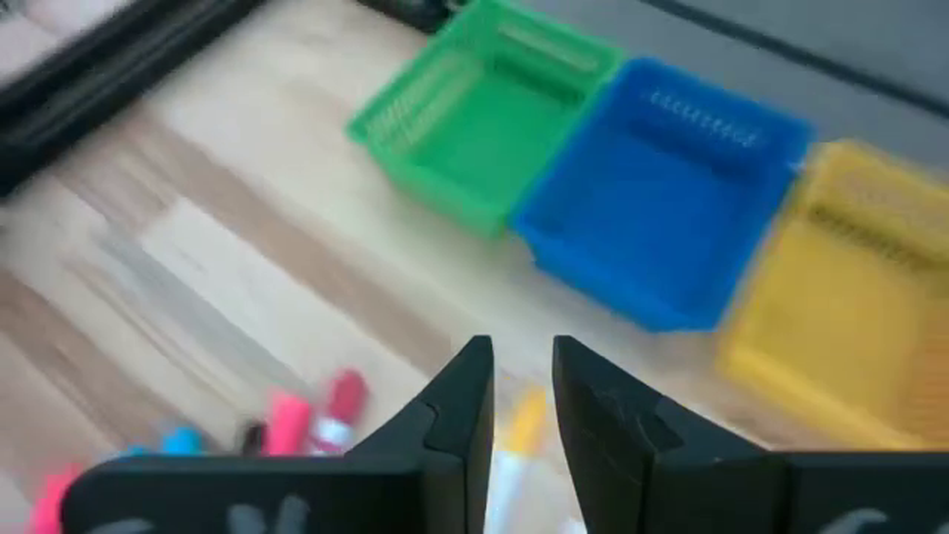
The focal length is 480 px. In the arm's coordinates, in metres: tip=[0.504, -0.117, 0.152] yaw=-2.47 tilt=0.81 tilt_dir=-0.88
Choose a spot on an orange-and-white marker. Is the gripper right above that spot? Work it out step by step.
Orange-and-white marker: at (522, 438)
Going straight down, the gripper lands at: (501, 437)
Error right in the image ≈ 0.011 m
Error up in the image ≈ 0.000 m
Image right, in the arm's axes = (cos(yaw), sin(yaw)) = (cos(-2.47), sin(-2.47)) = (-0.783, -0.622)
Image up, in the arm's axes = (-sin(yaw), cos(yaw)) = (0.622, -0.783)
Move = error right × image right + error up × image up = 0.011 × (-0.783, -0.622) + 0.000 × (0.622, -0.783) = (-0.009, -0.007) m
Target = tip + move = (0.504, -0.117) + (-0.009, -0.007) = (0.495, -0.124) m
Length of the move = √((-0.009)² + (-0.007)²) = 0.011 m
Lined up (within 0.02 m)? 0.011 < 0.02, so yes
